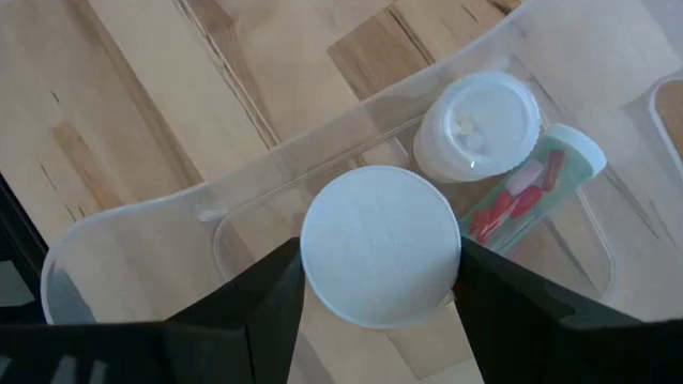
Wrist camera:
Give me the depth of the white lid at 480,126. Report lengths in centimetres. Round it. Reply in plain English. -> Estimated at 10 centimeters.
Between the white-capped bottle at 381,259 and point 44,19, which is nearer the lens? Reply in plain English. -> Should be the white-capped bottle at 381,259.
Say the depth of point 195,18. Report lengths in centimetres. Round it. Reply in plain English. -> Its depth is about 17 centimeters.
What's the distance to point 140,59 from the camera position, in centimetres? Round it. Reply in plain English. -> Around 18 centimeters.
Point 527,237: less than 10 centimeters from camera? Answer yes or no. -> no
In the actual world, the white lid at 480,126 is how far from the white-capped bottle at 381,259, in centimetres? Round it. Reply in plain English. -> I'd say 5 centimeters.
